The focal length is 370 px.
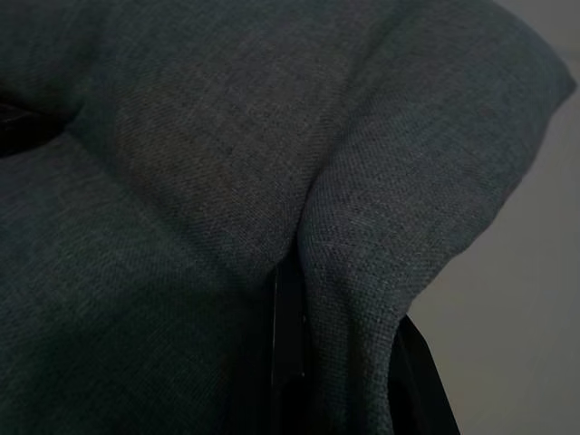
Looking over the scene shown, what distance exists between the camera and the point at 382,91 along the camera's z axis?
0.330 feet

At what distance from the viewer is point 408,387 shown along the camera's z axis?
0.062 m

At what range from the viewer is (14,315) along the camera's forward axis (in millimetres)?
84

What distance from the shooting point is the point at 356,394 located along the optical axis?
6.6cm

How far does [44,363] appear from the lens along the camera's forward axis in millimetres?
81

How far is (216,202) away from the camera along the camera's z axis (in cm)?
9.3

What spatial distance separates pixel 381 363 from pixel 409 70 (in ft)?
0.265

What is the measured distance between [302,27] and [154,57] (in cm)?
4.2

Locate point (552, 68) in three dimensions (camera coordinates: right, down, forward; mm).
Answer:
(80, -44, 113)

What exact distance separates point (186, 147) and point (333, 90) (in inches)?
1.72

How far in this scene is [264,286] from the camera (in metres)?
0.091

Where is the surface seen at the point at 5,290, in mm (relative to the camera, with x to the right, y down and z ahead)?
(-67, 18, 86)

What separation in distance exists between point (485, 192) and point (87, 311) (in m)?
0.100

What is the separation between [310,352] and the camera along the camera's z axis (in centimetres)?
7.2

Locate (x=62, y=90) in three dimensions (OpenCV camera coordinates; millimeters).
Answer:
(-69, -37, 110)

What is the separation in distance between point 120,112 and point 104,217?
0.094 feet

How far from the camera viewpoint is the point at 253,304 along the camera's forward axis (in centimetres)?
9.3

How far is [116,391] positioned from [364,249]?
0.062m
